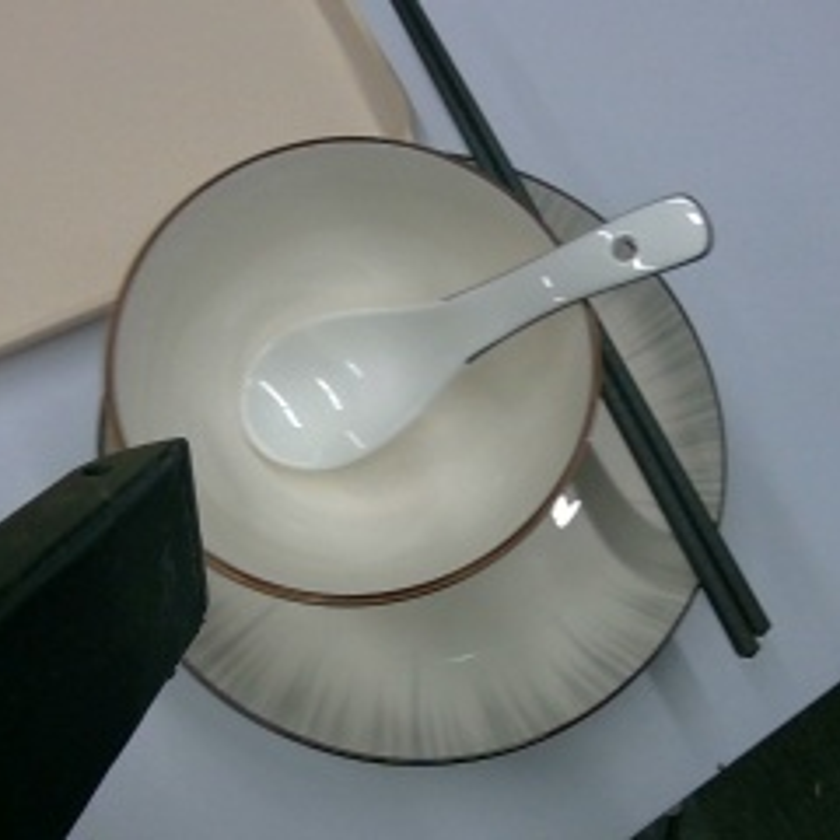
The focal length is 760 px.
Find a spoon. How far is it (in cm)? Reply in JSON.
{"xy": [442, 334], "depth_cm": 20.5}
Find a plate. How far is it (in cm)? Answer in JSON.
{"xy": [498, 677], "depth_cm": 22.5}
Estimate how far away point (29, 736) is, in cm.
6.0
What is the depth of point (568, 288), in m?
0.188
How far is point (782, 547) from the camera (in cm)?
27.0
